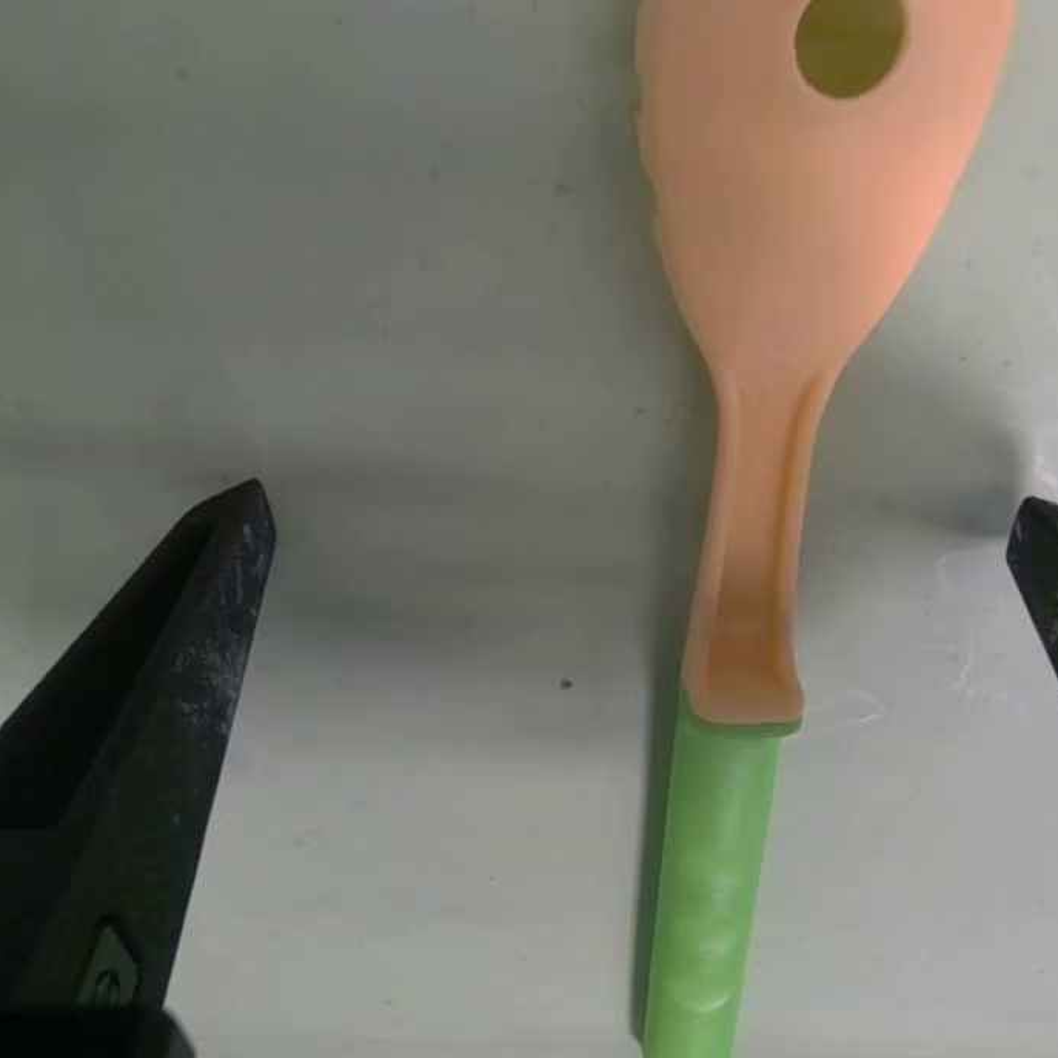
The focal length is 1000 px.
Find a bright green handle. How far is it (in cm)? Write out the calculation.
Position in the image: (724, 756)
Endpoints: (660, 887), (754, 906)
Apparent size = sqrt((754 - 660)^2 + (906 - 887)^2) = 96 px
Actual size: about 1.4 cm
Distance = focal length * actual size / apparent size = 1000 * 1.4 / 96 = 14.6 cm
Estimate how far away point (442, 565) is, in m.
0.13
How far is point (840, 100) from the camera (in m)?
0.10
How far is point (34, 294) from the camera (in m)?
0.11
